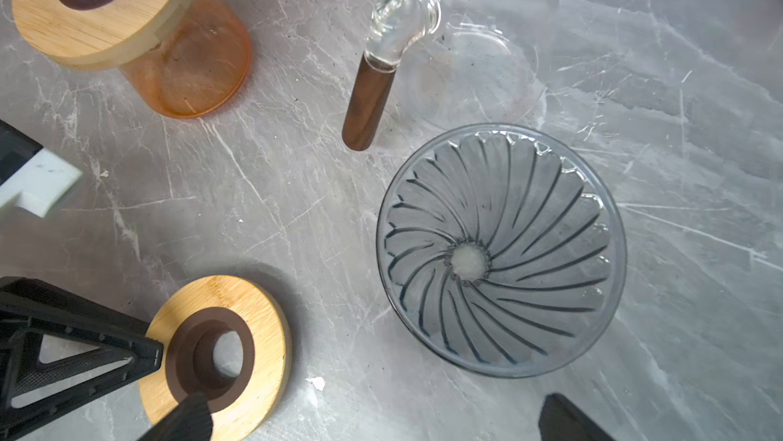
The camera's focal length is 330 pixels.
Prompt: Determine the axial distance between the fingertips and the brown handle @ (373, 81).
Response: Approximately 13.1 centimetres.

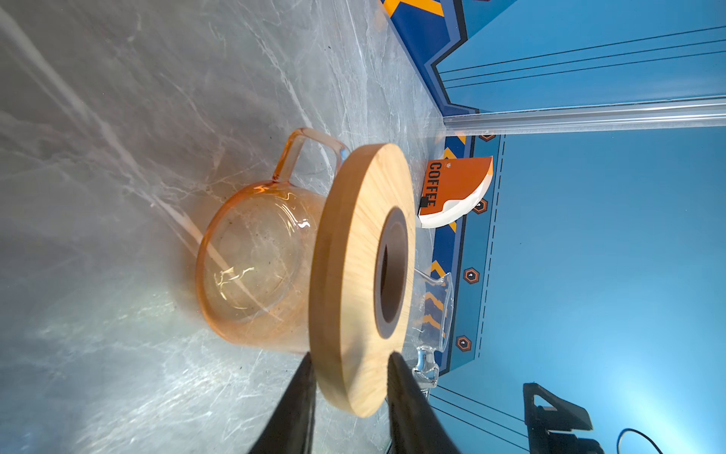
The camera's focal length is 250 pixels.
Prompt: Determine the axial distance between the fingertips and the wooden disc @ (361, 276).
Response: Approximately 1.2 centimetres.

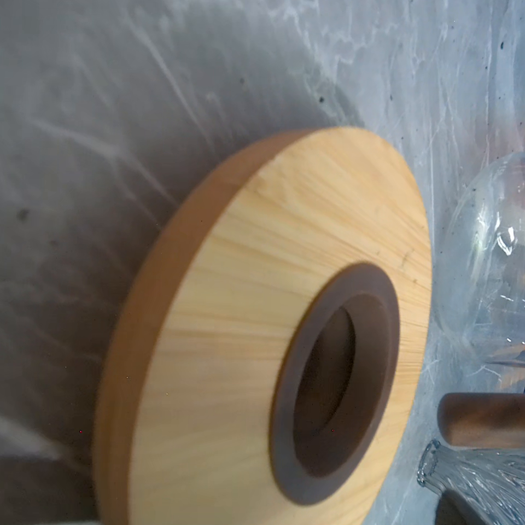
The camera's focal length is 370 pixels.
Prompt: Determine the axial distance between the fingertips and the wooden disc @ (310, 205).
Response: Approximately 0.8 centimetres.

